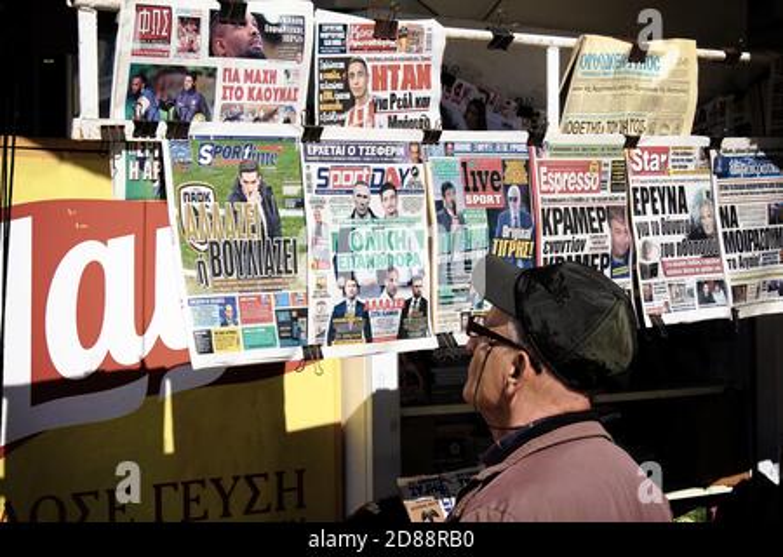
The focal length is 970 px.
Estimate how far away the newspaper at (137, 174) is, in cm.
269.5
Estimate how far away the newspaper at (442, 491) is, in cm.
350.6
